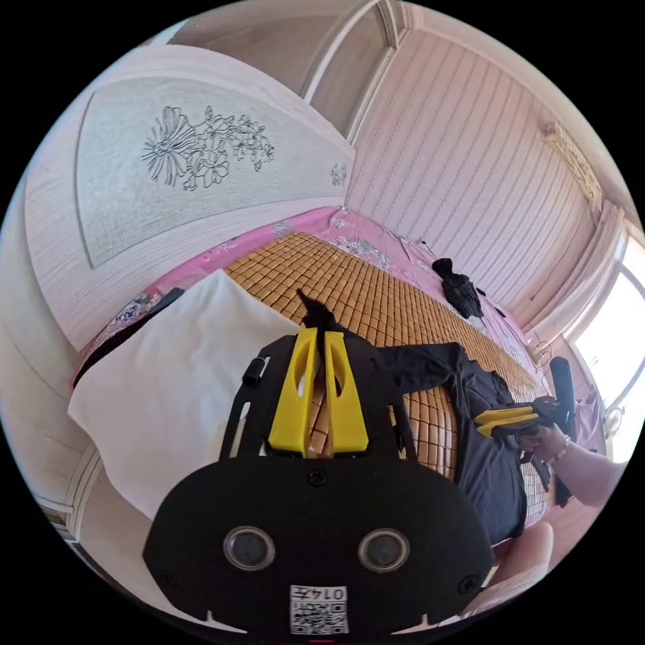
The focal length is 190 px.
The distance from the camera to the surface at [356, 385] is 3.2 in.
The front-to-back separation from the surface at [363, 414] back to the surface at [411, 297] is 23.7 in.
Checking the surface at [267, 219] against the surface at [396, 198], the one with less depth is the surface at [267, 219].
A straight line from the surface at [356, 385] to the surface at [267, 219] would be 28.4 in long.
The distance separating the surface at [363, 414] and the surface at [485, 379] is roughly 26.5 in.
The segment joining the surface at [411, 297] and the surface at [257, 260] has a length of 21.9 in.
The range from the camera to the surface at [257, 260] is 19.8 in.
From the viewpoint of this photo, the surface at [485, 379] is 18.9 in away.
